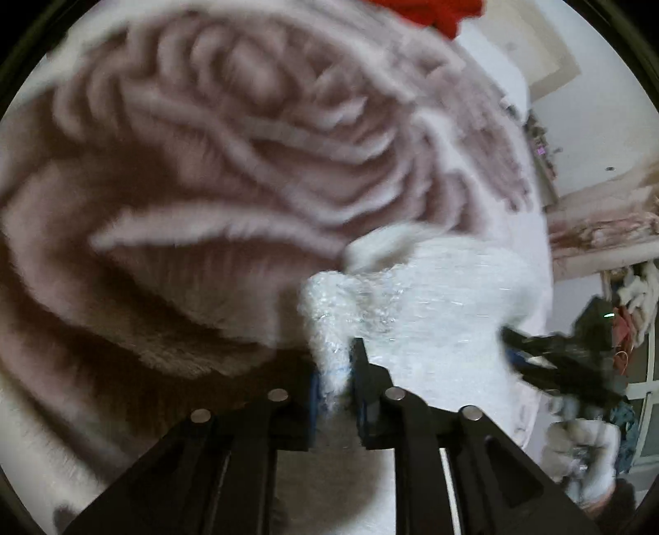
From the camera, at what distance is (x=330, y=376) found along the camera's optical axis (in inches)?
4.27

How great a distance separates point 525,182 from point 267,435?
755 mm

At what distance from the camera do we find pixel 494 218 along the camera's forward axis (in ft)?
1.01

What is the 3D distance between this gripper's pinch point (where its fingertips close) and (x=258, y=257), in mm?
61

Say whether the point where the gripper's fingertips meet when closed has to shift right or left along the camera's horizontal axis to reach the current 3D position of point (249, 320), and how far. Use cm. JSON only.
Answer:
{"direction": "left", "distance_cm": 4.1}

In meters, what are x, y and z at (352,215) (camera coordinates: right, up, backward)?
(0.016, 0.045, -0.172)

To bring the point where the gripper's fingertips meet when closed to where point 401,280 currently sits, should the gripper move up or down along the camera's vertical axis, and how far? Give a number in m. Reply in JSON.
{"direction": "up", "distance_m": 0.035}

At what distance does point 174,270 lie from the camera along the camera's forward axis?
108mm

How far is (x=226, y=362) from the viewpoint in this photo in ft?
0.38

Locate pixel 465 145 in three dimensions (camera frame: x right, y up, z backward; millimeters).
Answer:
(209, 209, -311)

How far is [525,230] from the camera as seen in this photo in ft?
1.29

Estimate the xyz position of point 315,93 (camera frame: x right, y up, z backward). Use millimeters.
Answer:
(-12, 159, -172)

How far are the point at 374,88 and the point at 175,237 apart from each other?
0.26 meters

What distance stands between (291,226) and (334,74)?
0.18 meters

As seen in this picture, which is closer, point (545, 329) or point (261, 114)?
point (261, 114)

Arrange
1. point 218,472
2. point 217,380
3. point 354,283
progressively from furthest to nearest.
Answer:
1. point 354,283
2. point 217,380
3. point 218,472

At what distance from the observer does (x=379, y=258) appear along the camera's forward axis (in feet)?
0.56

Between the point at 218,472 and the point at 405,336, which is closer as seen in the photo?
the point at 218,472

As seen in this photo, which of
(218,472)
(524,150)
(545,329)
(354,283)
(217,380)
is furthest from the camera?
(524,150)

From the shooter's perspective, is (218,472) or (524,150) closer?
(218,472)

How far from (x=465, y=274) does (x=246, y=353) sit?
0.17 metres

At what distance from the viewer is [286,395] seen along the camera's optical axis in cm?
7.8

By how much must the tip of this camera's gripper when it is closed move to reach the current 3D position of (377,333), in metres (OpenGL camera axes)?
(0.028, 0.005, -0.011)

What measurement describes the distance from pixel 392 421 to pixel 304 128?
0.18 m

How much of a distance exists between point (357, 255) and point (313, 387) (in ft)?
0.33

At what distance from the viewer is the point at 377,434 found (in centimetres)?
6.6

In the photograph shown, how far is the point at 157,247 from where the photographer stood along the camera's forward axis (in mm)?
104
